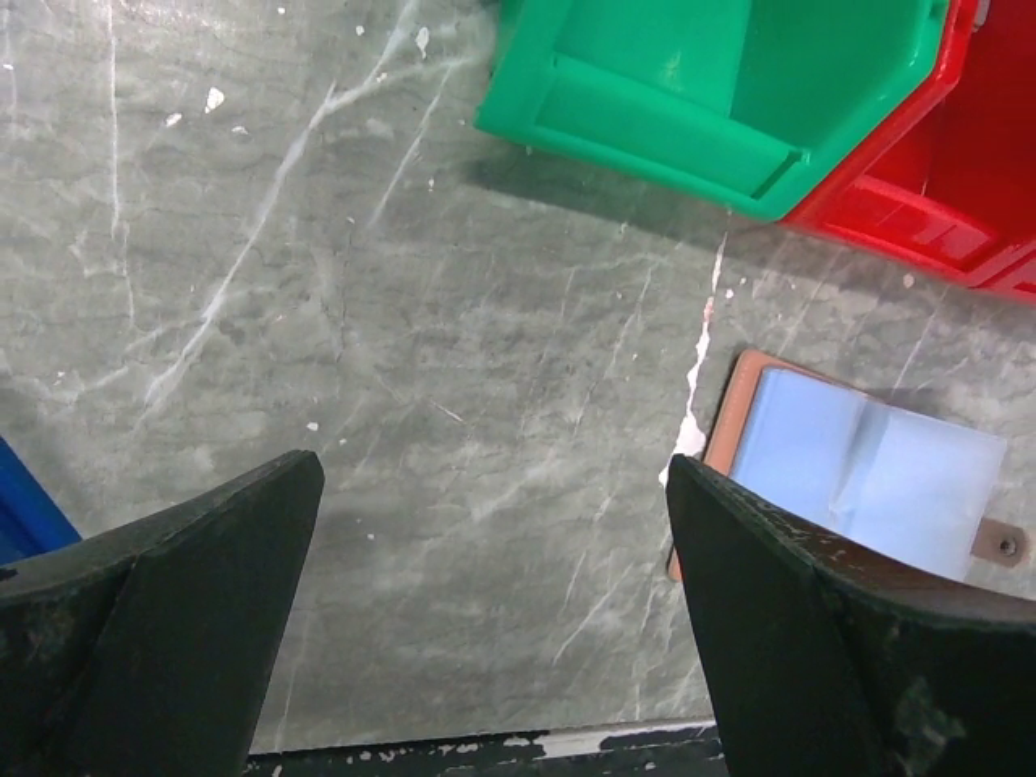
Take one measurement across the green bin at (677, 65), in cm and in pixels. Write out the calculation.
True size ~ 12.8 cm
Edges: (478, 110), (891, 110)
Apparent size = 891 - 478 = 413 px
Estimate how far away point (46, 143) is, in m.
0.169
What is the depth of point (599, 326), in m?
0.245
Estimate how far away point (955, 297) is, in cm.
32.4
